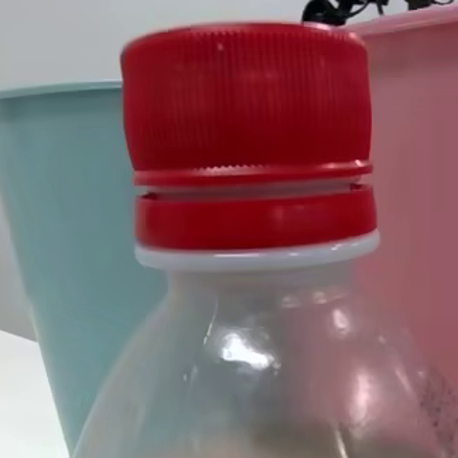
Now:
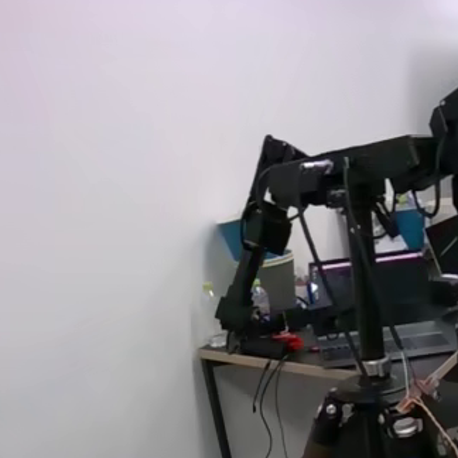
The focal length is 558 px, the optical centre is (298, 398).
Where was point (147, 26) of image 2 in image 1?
out of view
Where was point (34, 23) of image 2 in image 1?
out of view
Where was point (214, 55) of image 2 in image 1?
out of view
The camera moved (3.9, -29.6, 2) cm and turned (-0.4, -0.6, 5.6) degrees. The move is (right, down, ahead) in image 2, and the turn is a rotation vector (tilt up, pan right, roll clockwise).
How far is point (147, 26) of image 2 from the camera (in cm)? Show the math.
Match in image 1: out of view, so can't triangulate
Depth ≈ 146.1 cm
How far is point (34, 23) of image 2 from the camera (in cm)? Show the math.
Match in image 1: out of view, so can't triangulate
Depth ≈ 123.7 cm
